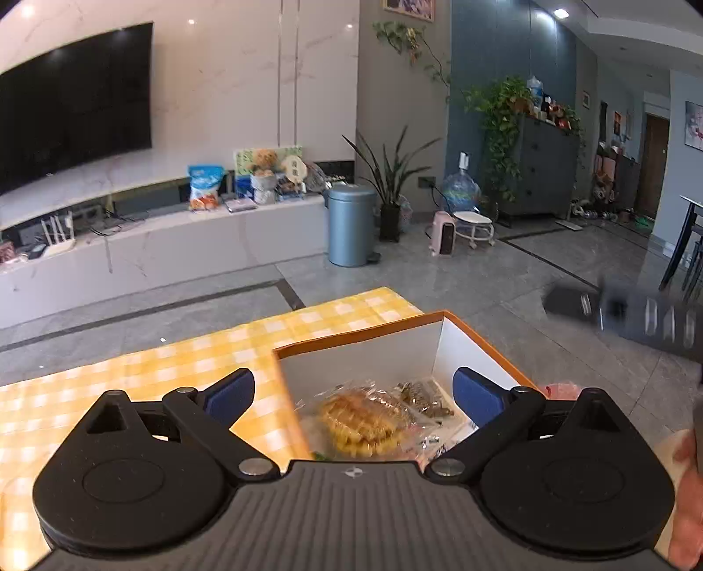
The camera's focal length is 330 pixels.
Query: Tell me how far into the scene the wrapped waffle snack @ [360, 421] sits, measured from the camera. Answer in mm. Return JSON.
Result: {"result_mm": 287}
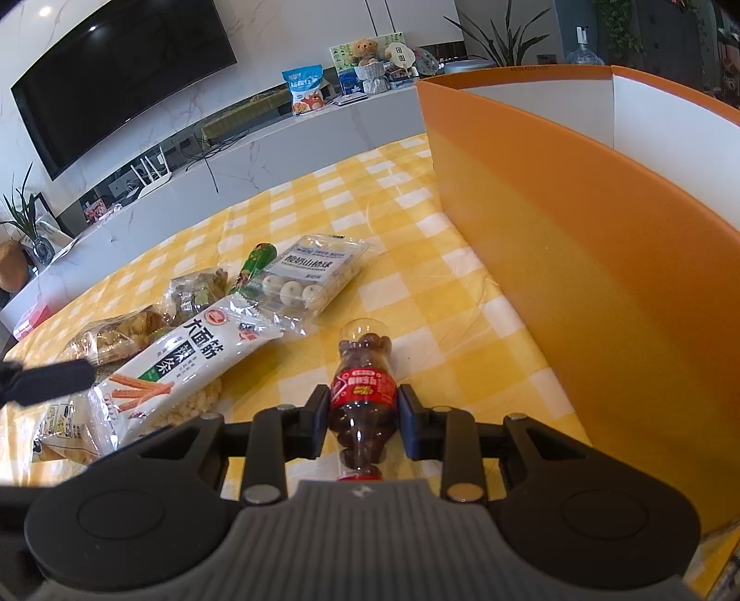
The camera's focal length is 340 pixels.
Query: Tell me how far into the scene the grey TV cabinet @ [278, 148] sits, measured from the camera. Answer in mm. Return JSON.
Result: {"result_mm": 1364}
